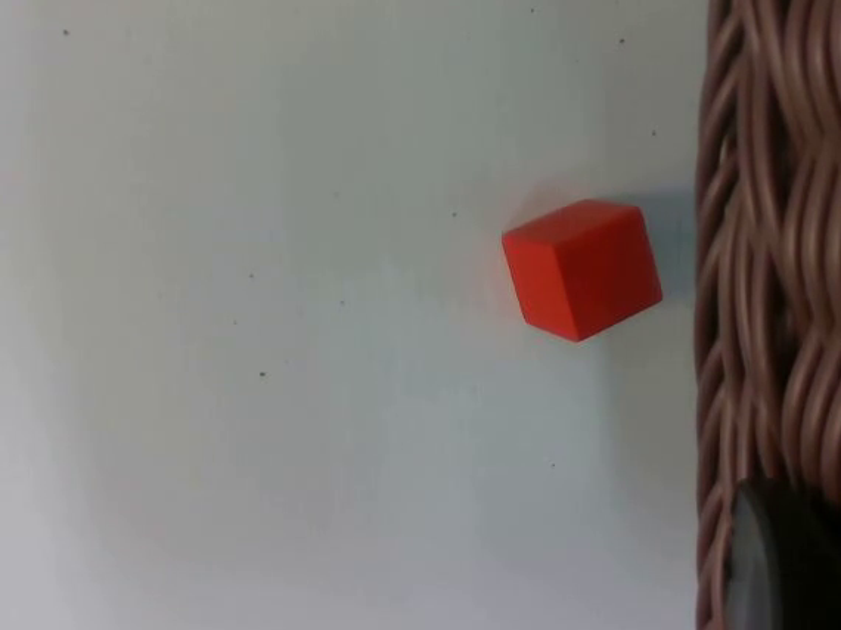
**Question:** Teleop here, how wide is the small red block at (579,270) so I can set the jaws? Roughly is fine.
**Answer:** 0.04 m wide.

